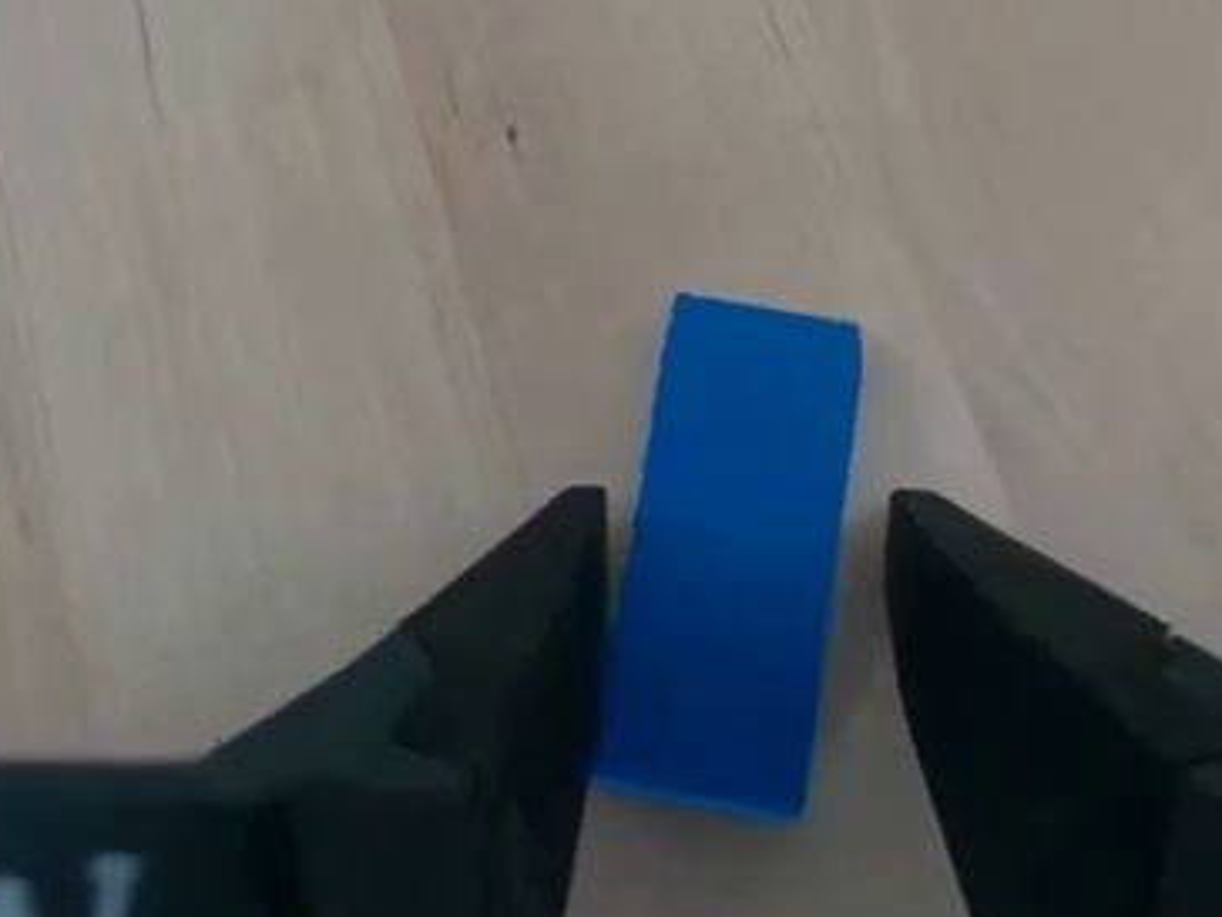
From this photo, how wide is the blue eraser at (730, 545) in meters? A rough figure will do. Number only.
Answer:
0.02
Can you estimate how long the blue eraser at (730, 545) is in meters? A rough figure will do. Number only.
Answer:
0.05
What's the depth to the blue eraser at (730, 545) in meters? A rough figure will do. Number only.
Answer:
0.10
